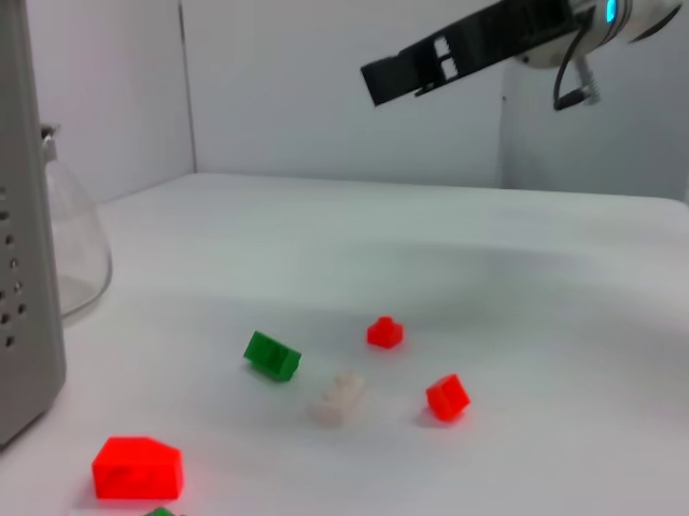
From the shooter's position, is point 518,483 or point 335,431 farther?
point 335,431

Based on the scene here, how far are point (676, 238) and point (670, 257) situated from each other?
0.061m

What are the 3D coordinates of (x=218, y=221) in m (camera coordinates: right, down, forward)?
(-0.117, -0.039, 0.642)

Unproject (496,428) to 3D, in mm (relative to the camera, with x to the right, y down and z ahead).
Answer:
(72, 75, 298)

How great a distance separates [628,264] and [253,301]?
285 millimetres

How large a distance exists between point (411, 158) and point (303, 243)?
0.293 meters

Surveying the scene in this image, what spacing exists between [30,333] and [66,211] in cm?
16.6

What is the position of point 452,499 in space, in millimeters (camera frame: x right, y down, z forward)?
(44, 91, 253)

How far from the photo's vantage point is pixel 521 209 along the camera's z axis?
671 millimetres

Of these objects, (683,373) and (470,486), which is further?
(683,373)

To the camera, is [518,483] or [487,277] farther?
[487,277]

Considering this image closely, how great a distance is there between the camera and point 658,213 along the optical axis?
2.106ft

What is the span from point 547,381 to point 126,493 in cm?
20.8

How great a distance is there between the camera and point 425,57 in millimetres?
347

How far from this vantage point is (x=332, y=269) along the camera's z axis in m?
0.506

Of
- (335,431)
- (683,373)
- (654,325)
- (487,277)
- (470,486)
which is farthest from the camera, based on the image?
(487,277)

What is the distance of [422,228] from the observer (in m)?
0.611

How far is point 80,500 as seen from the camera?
25.6 centimetres

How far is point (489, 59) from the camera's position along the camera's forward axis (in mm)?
319

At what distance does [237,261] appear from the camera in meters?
0.526

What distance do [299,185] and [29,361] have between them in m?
0.533

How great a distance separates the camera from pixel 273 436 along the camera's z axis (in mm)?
293

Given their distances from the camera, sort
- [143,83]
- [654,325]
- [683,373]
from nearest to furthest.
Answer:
[683,373], [654,325], [143,83]
